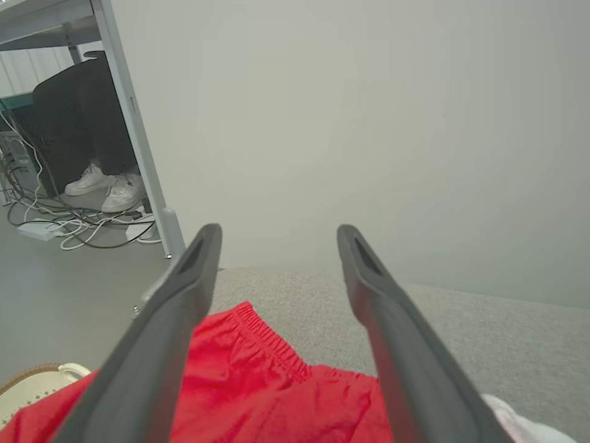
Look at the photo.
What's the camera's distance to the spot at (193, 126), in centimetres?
Close to 60.3 centimetres.
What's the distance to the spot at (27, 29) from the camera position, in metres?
Looks like 0.832 metres.
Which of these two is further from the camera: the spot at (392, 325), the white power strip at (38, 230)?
The white power strip at (38, 230) sits farther back.
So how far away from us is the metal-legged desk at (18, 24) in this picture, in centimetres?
Looks like 83.0 centimetres.
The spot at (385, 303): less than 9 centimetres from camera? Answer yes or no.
Yes.
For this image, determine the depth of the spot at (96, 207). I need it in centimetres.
It's 134.4 centimetres away.
